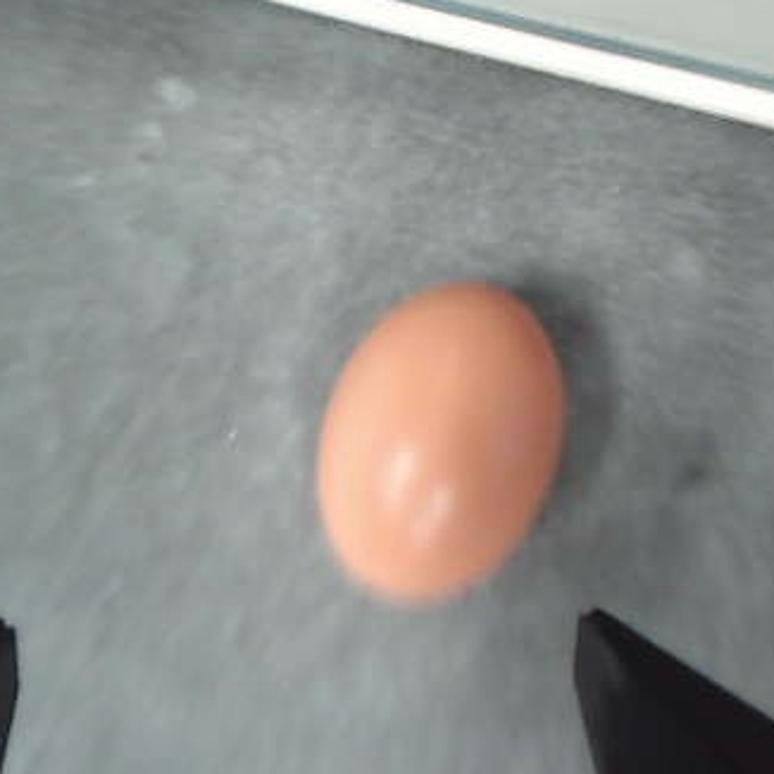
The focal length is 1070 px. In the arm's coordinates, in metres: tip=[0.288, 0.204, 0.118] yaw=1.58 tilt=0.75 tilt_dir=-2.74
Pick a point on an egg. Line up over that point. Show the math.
Egg: at (448, 406)
Going straight down, the gripper lands at: (459, 689)
Error right in the image: about 0.007 m
Error up in the image: about 0.046 m
Image right, in the arm's axes = (cos(yaw), sin(yaw)) = (cos(1.58), sin(1.58)) = (-0.009, 1.000)
Image up, in the arm's axes = (-sin(yaw), cos(yaw)) = (-1.000, -0.009)
Move = error right * image right + error up * image up = 0.007 * (-0.009, 1.000) + 0.046 * (-1.000, -0.009) = (-0.046, 0.007) m
Target = tip + move = (0.288, 0.204) + (-0.046, 0.007) = (0.242, 0.211) m
Distance to move = sqrt((-0.046)^2 + 0.007^2) = 0.047 m
Lined up already (within 0.02 m)? 0.047 >= 0.02, so no
